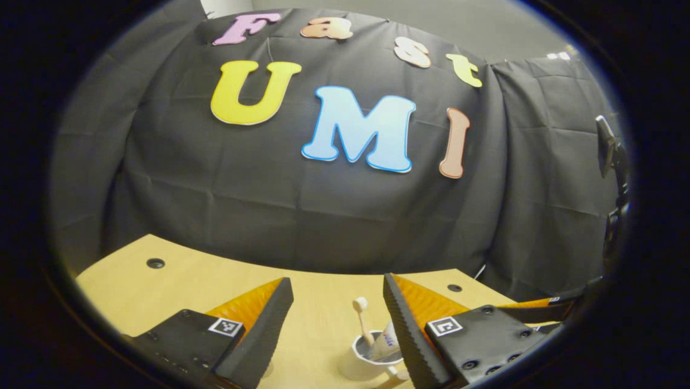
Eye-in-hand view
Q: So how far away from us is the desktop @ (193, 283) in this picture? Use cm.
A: 32 centimetres
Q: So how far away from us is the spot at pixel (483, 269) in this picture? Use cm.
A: 83 centimetres
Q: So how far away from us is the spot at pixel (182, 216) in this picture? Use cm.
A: 58 centimetres
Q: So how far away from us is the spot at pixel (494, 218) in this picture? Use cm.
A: 84 centimetres
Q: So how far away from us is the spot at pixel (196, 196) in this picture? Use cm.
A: 60 centimetres
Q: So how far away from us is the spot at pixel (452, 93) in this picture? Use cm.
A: 77 centimetres
